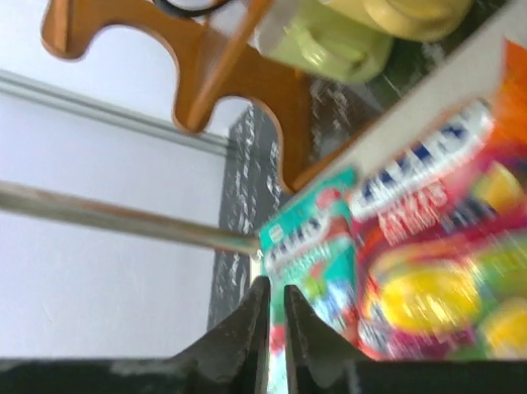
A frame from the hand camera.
After turning the image a quarter turn counterclockwise, would the green mug @ (301, 33) sit above or below the yellow mug @ (412, 16)?

Below.

If the yellow mug @ (412, 16) were knocked straight sideways toward the farther of the photo's left and right edges, which edge would it head for, right or left?

Left.

